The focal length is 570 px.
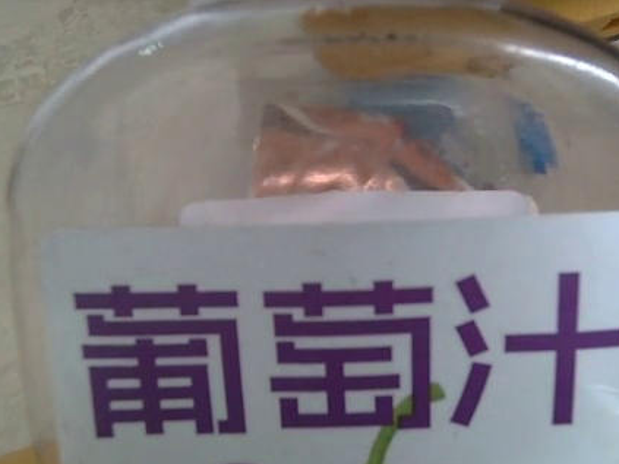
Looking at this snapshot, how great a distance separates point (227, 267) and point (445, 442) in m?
0.03

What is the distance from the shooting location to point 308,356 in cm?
5.4

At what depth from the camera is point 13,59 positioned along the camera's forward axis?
1.542ft

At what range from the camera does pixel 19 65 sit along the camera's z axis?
1.525ft

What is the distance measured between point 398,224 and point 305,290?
11 mm

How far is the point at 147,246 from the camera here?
2.16 inches

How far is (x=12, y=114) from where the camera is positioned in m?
0.43

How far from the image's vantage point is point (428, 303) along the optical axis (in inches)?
2.07

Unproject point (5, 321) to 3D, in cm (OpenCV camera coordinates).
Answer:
(-16.5, 4.9, 32.5)

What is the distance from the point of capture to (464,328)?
0.172 ft

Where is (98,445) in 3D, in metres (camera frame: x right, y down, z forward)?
(-0.020, 0.021, 0.057)

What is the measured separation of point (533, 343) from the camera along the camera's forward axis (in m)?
0.05

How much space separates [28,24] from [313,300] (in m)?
0.54

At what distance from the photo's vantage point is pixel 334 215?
0.06 metres

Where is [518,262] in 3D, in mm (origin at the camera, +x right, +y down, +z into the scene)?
(19, 3, 51)

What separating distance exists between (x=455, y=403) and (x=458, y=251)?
0.047 feet

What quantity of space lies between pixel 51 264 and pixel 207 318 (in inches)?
0.60
